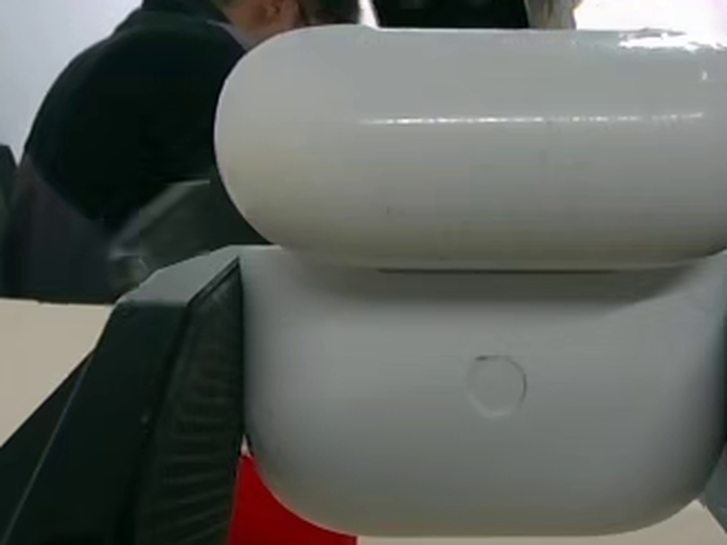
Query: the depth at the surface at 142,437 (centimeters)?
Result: roughly 6.6 cm
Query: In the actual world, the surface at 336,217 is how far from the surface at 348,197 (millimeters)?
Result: roughly 2 mm
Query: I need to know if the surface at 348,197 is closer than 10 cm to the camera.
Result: yes
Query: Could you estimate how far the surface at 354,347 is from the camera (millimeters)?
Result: roughly 87 mm
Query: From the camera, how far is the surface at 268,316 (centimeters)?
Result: roughly 9.0 cm
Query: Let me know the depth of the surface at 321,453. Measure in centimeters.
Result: roughly 8.8 cm
